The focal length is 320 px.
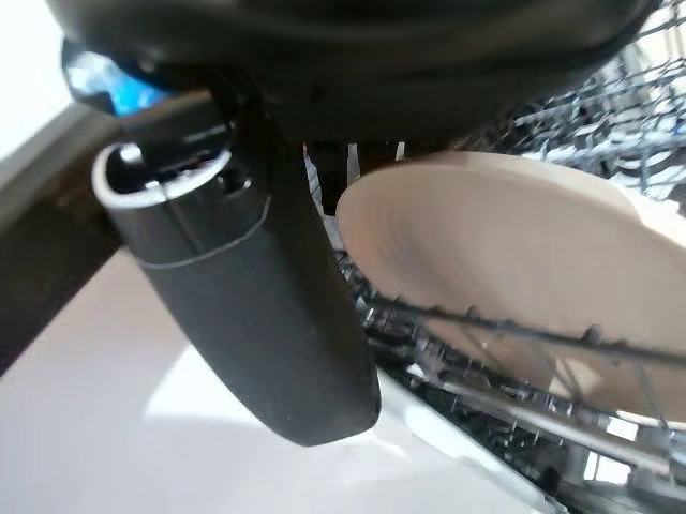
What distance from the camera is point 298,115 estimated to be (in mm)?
61

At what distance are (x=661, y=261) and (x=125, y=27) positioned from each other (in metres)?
0.12

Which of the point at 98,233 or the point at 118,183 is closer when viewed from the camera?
the point at 118,183

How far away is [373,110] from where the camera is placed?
0.06 metres

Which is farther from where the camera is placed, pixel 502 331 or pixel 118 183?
pixel 502 331

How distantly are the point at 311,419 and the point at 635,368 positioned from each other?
12.1 cm

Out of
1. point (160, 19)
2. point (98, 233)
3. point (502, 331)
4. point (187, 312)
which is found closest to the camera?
point (160, 19)

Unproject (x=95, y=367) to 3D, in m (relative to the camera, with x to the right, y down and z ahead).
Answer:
(-0.075, 0.030, 0.099)

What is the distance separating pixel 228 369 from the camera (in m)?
0.07

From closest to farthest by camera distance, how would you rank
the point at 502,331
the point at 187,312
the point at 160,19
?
the point at 160,19
the point at 187,312
the point at 502,331

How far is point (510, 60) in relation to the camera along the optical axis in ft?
0.17

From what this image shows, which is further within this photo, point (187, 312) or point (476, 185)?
point (476, 185)

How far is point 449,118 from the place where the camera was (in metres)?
0.07

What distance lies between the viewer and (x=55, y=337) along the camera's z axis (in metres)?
0.09

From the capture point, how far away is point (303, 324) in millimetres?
69

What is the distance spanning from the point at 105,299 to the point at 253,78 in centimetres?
8.7

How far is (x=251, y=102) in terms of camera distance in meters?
0.05

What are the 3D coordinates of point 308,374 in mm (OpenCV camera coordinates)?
(-8, 25, 77)

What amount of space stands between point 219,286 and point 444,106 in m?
0.06

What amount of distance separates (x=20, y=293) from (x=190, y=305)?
0.08 meters

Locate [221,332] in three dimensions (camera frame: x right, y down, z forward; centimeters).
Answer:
(-2.5, 1.3, 6.6)

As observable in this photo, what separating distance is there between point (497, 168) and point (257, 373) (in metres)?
0.08

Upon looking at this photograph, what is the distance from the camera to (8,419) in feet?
0.28
